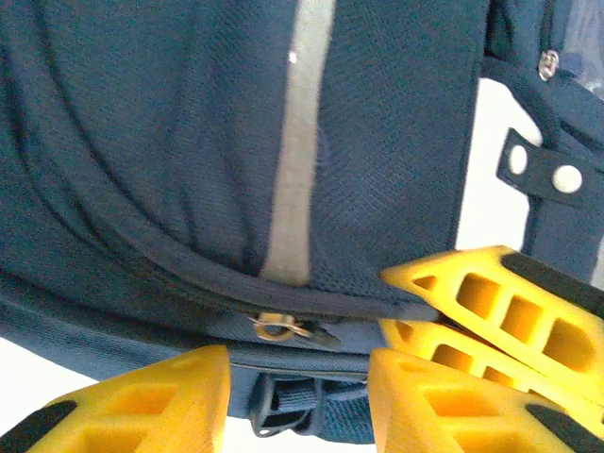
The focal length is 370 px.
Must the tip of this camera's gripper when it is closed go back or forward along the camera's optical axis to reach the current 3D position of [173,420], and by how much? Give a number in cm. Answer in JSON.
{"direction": "back", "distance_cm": 3.4}

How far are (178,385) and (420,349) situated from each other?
0.223 ft

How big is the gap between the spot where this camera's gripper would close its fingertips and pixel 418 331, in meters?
0.037

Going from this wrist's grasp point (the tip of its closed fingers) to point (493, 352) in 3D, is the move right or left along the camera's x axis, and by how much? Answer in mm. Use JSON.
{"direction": "right", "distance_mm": 51}

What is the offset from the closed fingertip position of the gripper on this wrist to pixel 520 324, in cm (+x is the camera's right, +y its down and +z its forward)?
(5.9, -0.9, 0.4)

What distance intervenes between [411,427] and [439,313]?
50 mm

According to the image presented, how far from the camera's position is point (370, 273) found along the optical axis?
4.41 inches

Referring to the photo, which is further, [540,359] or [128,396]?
[540,359]

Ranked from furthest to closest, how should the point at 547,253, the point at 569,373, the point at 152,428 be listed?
the point at 547,253, the point at 569,373, the point at 152,428

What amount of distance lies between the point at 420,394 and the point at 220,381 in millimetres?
43

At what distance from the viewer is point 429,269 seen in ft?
0.360

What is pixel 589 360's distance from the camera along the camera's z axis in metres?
0.089

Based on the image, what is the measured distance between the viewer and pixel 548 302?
3.73 inches

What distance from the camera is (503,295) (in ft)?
0.323

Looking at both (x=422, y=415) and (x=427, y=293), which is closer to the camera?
(x=422, y=415)

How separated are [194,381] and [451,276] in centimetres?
7.4

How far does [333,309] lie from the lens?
89 mm

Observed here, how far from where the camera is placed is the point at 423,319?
105 millimetres

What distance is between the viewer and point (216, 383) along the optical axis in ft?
0.264

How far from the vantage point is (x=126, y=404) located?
71 mm

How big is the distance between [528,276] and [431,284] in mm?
25

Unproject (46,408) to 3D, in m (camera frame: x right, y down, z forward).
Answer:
(-0.043, 0.031, 0.063)

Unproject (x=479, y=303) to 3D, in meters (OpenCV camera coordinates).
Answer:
(0.052, 0.021, 0.103)

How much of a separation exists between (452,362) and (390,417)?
0.130 feet

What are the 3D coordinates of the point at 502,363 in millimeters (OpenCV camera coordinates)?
(54, 35, 96)

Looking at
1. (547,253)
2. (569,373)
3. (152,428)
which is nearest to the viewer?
(152,428)
